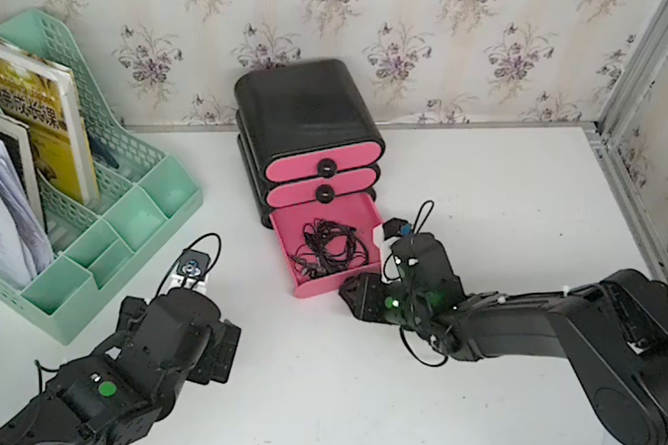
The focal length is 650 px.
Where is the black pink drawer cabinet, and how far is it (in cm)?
(307, 133), 97.9 cm
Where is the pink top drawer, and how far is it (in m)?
(323, 163), 0.969 m
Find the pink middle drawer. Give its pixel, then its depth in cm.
(324, 190), 101.4 cm
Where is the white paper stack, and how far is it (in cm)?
(5, 229), 87.6 cm
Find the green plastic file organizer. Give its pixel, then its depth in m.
(101, 246), 0.991 m
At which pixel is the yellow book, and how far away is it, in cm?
(36, 91), 94.1 cm
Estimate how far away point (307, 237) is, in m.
1.050
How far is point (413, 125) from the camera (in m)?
1.267
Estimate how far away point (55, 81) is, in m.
0.919
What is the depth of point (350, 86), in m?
1.064
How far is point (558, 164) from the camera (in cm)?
120.1
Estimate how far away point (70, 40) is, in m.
1.014
